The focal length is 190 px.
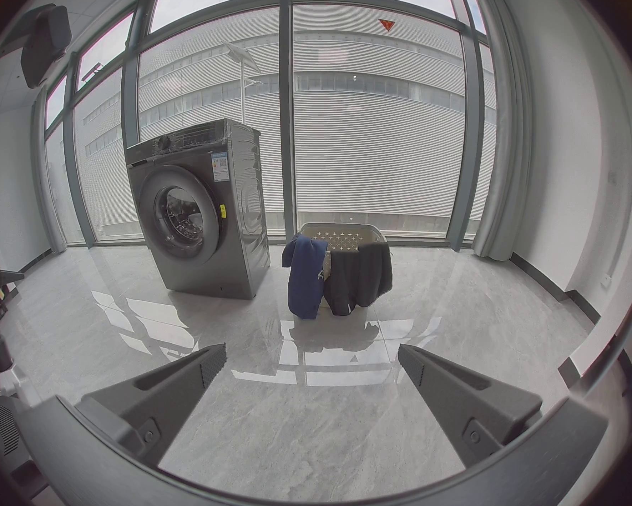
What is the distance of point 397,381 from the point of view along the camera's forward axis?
54.3 cm

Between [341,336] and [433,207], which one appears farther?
[433,207]

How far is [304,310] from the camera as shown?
77.3 centimetres

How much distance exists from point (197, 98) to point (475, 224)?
2.675 m

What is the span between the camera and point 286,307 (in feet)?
2.910

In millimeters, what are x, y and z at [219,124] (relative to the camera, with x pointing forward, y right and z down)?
(533, -340, -463)

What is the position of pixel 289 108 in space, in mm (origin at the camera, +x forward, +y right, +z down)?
(1022, -161, -951)

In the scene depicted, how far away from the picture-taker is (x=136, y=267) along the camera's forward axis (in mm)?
1151

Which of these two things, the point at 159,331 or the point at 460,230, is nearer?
the point at 159,331

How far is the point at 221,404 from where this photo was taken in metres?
0.455

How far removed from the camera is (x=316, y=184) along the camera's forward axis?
139.6cm

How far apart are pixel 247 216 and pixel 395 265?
3.305ft

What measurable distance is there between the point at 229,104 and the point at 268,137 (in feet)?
1.356

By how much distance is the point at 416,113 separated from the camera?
3.650 feet

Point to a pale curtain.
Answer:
[499, 144]

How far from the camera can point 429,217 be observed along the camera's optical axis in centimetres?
150.5

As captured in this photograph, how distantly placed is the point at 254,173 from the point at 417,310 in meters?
1.068

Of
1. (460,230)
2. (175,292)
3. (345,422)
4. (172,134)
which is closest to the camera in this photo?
(345,422)
